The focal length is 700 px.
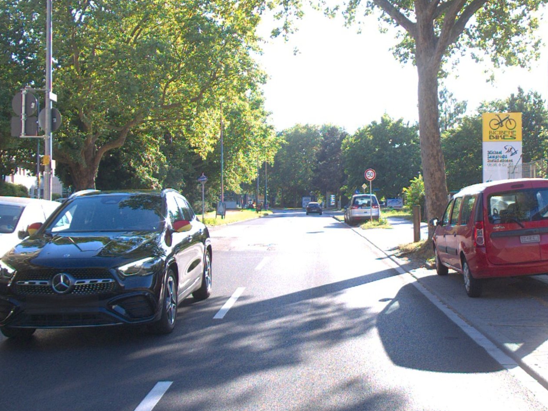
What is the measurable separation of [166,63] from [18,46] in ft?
26.0

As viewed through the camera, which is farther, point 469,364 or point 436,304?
point 436,304

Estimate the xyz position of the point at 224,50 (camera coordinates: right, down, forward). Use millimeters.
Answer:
(-2844, -8621, 41547)

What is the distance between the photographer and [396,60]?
23.1 metres

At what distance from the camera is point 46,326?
8477 mm

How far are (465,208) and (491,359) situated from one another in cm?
480

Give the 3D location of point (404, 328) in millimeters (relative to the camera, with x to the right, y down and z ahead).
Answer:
(1505, 1359, 8080)

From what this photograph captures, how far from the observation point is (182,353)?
6.84m

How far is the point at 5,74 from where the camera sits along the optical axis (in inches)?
1555

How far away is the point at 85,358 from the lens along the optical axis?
22.8ft

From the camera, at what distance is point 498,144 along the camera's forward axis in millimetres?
31394

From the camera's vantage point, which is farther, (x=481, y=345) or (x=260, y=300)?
(x=260, y=300)

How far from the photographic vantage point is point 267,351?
698 centimetres

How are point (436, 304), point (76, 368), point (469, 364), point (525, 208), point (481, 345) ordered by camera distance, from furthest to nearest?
point (525, 208), point (436, 304), point (481, 345), point (76, 368), point (469, 364)

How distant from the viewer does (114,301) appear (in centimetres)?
766

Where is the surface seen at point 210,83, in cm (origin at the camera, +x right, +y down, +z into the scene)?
(-383, -700, 4303)

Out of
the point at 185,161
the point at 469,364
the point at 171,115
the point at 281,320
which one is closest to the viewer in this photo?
the point at 469,364

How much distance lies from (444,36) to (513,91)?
54347mm

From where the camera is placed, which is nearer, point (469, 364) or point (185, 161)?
point (469, 364)

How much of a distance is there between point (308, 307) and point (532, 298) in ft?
10.6

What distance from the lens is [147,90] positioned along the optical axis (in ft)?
129

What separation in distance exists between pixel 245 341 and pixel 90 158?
135ft

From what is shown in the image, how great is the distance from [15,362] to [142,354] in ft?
3.85
